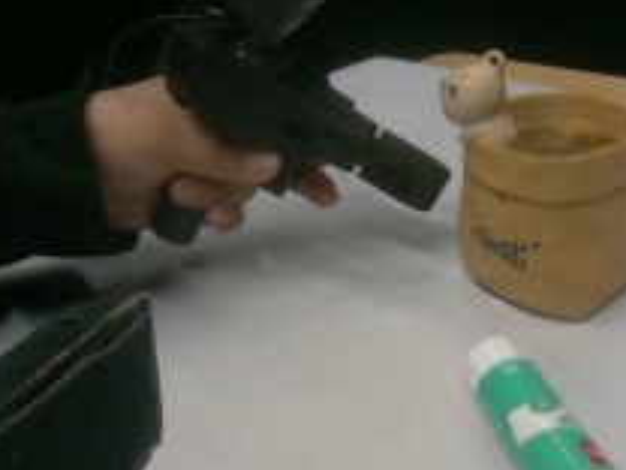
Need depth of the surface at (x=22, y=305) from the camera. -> 0.389 m
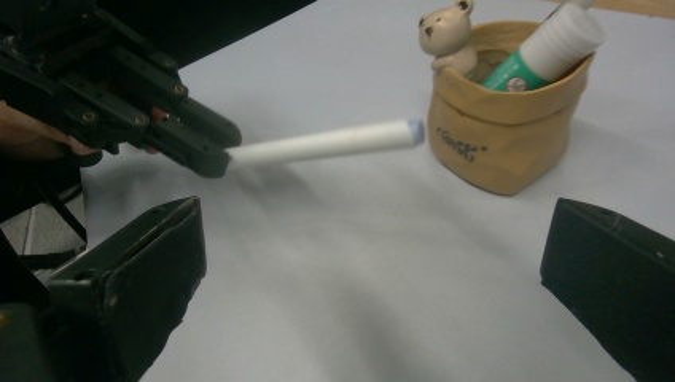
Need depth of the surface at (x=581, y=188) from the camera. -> 0.206 m
